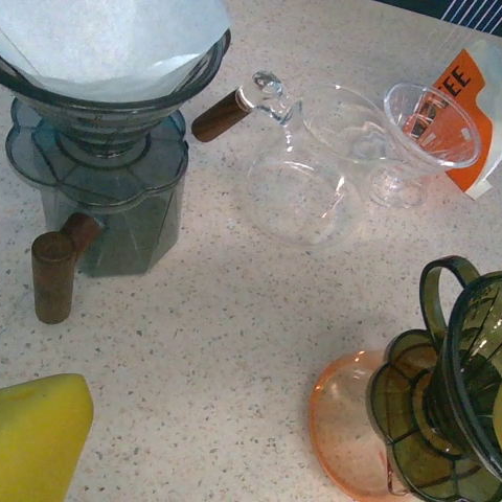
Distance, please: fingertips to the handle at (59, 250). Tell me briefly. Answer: 0.157 meters in a straight line.
